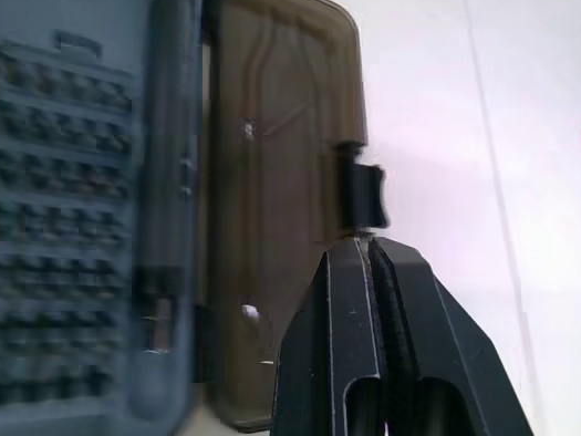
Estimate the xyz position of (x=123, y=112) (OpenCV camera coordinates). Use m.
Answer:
(-0.064, -0.040, 0.169)

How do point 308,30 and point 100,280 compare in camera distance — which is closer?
point 100,280

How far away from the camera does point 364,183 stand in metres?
0.215

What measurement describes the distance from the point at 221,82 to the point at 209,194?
0.171 feet

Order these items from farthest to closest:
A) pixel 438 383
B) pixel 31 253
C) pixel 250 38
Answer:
pixel 250 38, pixel 31 253, pixel 438 383

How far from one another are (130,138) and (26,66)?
0.041m

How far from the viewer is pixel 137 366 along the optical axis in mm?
145

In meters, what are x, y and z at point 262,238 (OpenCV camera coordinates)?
(-0.011, 0.009, 0.185)

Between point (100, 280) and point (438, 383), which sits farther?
point (100, 280)

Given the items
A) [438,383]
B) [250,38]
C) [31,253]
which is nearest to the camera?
[438,383]

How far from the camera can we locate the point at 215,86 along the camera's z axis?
0.642ft

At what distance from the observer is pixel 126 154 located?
6.51 inches

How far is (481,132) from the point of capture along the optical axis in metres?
0.330

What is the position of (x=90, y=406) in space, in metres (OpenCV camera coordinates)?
(-0.062, 0.058, 0.135)

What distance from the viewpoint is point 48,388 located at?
13.1 cm

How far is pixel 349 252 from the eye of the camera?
0.082 m

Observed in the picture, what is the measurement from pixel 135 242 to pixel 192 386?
55 millimetres

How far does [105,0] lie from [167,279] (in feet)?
0.375

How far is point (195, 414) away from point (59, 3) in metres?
0.160

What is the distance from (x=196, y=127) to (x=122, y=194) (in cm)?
4.2

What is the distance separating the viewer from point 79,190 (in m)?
0.154

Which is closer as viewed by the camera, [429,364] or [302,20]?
[429,364]

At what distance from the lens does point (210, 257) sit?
6.89 inches
